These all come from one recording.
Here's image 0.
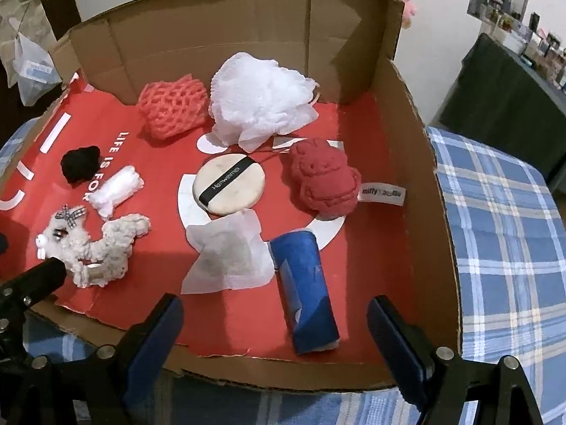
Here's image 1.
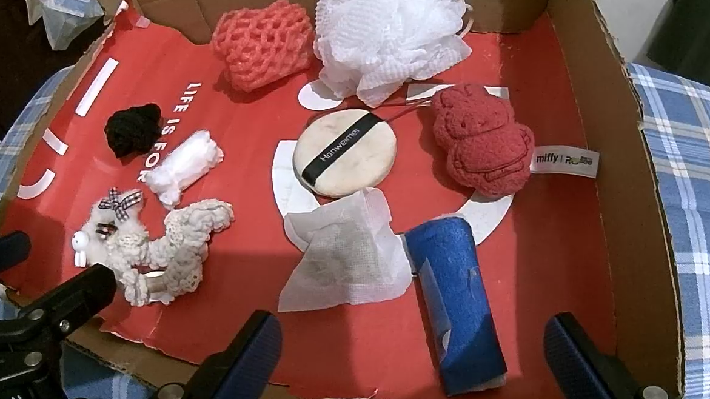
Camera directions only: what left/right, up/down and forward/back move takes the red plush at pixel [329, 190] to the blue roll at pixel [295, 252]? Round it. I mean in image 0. left: 2 cm / down: 4 cm / back: 1 cm
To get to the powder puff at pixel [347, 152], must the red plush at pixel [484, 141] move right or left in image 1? left
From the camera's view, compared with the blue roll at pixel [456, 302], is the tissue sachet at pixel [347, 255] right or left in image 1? left
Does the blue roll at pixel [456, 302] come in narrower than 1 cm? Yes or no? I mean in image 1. no
